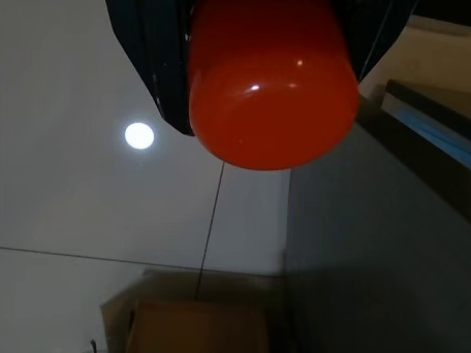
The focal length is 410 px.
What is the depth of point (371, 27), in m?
0.071
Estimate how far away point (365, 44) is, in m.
0.074
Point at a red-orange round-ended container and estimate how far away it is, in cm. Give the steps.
Location: (274, 86)
Opposite edges: (189, 50), (346, 50)
Size in the image = 346 - 189 = 157 px
Physical size: about 2.4 cm
Distance from the camera = focal length * physical size / size in the image = 410 * 2.4 / 157 = 6.3 cm
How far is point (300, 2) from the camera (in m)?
0.063
